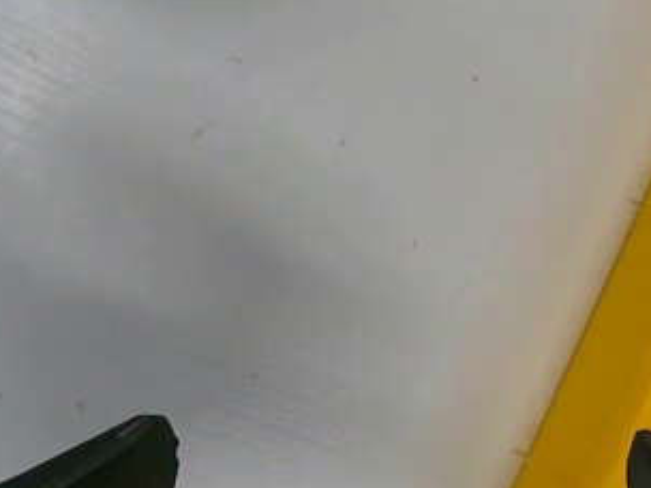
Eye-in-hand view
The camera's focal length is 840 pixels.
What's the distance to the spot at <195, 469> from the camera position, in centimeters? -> The spot at <195, 469> sits about 30.3 centimeters away.
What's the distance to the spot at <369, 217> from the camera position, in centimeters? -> The spot at <369, 217> sits about 31.2 centimeters away.
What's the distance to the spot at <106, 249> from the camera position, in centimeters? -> The spot at <106, 249> sits about 27.7 centimeters away.
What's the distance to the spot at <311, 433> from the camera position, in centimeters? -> The spot at <311, 433> sits about 31.9 centimeters away.
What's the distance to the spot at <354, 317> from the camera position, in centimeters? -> The spot at <354, 317> sits about 31.7 centimeters away.
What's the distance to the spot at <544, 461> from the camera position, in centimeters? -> The spot at <544, 461> sits about 35.0 centimeters away.
